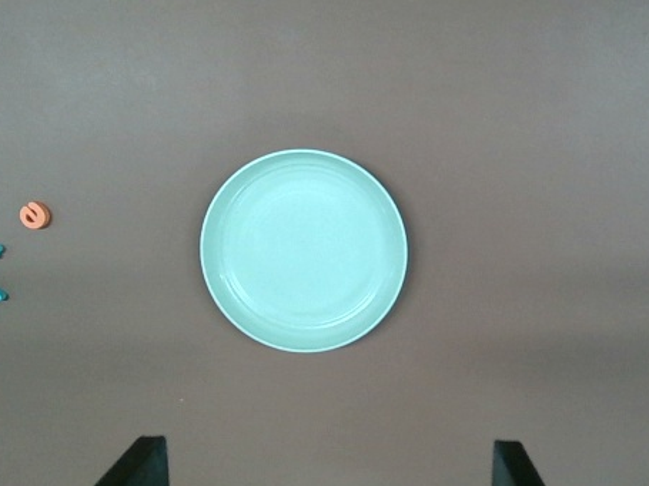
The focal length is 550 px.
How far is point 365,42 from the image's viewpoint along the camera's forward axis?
0.517 metres

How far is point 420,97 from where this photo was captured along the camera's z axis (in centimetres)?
52.0

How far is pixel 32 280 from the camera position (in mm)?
594

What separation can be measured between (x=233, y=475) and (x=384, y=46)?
47.6 centimetres

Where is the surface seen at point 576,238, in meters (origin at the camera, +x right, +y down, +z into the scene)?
(0.250, -0.004, 0.526)

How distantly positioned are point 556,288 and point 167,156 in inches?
16.09

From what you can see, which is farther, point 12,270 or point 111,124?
point 12,270

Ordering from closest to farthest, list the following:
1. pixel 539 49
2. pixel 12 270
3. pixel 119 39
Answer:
pixel 539 49
pixel 119 39
pixel 12 270

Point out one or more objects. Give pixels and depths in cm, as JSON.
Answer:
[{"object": "pale green plate", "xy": [305, 250], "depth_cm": 55.3}]

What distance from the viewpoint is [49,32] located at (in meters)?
0.547

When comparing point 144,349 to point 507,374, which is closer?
point 507,374

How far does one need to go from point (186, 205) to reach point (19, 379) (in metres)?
0.270

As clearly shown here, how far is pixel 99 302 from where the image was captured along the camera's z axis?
59.1cm

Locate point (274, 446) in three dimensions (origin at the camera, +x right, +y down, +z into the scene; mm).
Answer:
(-53, 221, 598)

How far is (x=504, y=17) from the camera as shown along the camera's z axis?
1.640ft

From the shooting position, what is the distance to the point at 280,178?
1.778ft

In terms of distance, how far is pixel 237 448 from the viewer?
603 millimetres

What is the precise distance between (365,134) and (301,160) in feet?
0.218
